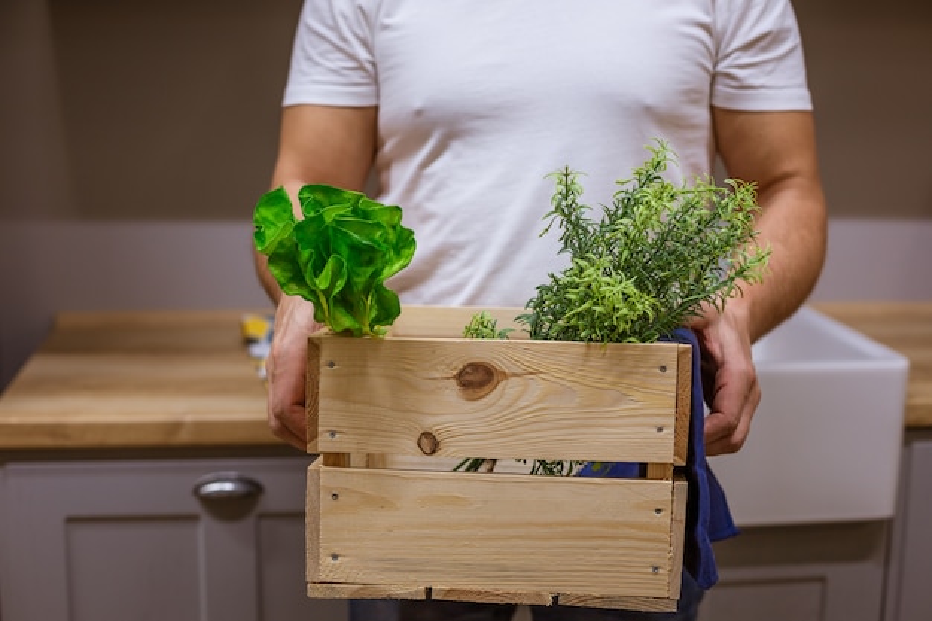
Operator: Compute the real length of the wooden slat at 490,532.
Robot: 1.2 feet
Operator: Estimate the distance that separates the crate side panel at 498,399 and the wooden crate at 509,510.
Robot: 0.4 feet
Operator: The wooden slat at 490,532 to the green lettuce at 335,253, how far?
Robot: 1.1 feet
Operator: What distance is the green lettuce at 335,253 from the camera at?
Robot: 5.3 feet
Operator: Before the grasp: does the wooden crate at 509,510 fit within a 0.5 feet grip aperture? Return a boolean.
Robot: false
